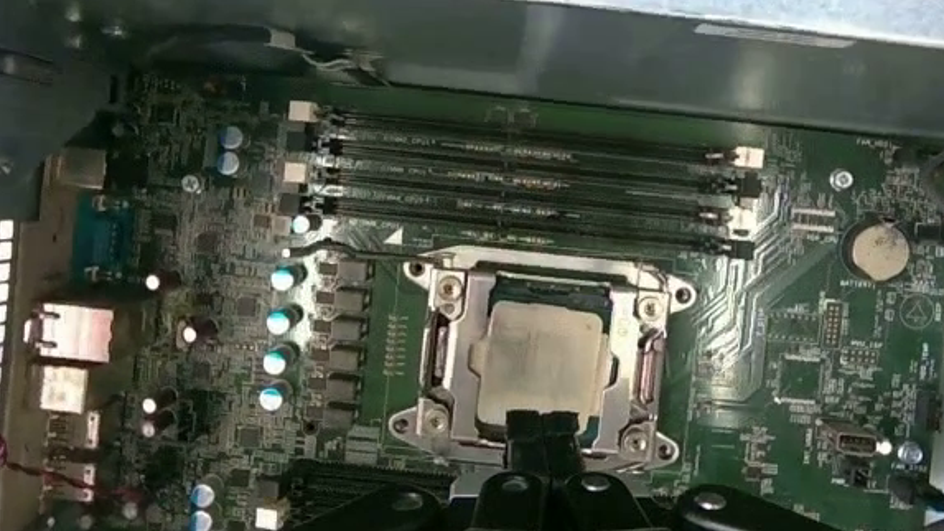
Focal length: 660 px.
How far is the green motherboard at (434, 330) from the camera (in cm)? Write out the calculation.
Real span ≈ 28.0 cm
Edge pixels: (154, 324), (941, 343)
Span in the image = √((941 − 154)² + (343 − 324)²) = 787 px
Depth = focal length × real span / span in the image = 660 × 28.0 / 787 = 23.5 cm
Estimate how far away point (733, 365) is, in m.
0.231
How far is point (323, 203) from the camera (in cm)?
22.3
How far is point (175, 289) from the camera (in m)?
0.228
